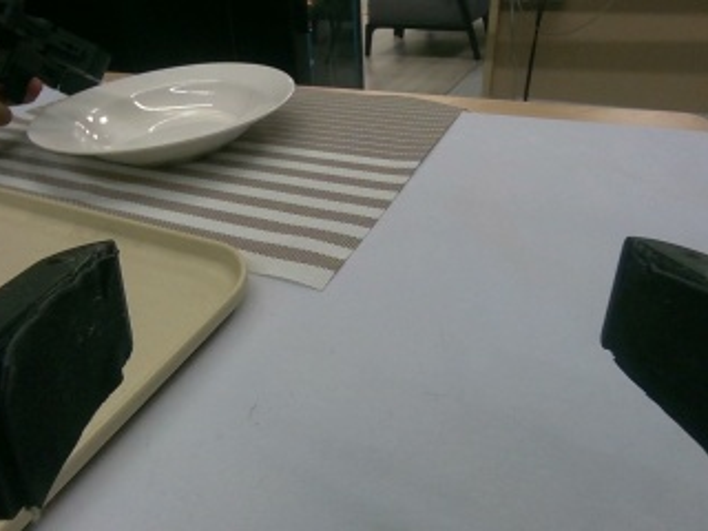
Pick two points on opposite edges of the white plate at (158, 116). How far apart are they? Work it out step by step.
True span ≈ 19.4 cm
Opposite edges: (29, 134), (285, 99)
Apparent span = √((285 − 29)² + (134 − 99)²) = 258 px
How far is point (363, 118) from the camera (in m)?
0.430
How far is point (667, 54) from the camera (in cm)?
122.8
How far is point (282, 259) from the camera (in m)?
0.262
